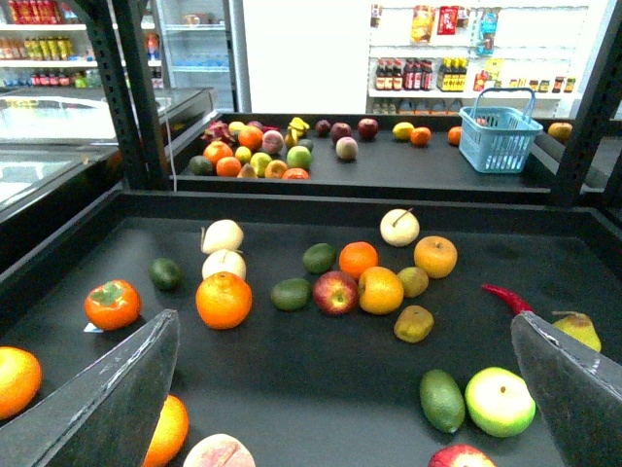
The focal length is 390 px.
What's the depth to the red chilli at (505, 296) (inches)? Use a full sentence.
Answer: The red chilli at (505, 296) is at a depth of 28.7 inches.
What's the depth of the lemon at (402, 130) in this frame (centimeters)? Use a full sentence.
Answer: The z-distance from the camera to the lemon at (402, 130) is 158.1 centimeters.
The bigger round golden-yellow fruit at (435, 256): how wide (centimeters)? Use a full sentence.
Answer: The bigger round golden-yellow fruit at (435, 256) is roughly 8.5 centimeters across.
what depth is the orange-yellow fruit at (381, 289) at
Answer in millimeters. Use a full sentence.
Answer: In camera coordinates, the orange-yellow fruit at (381, 289) has a depth of 690 millimeters.
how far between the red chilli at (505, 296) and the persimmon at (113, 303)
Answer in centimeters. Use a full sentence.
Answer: Going straight from the red chilli at (505, 296) to the persimmon at (113, 303) covers 70.8 centimeters.
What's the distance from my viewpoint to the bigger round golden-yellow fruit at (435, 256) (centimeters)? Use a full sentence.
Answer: The bigger round golden-yellow fruit at (435, 256) has a depth from the camera of 77.7 centimeters.
